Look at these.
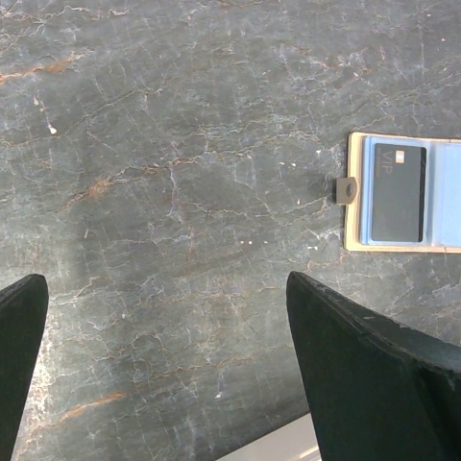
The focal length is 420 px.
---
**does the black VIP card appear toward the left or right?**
right

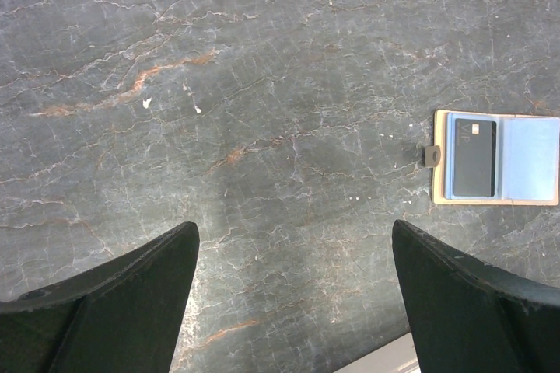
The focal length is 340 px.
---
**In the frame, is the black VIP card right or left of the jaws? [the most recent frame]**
right

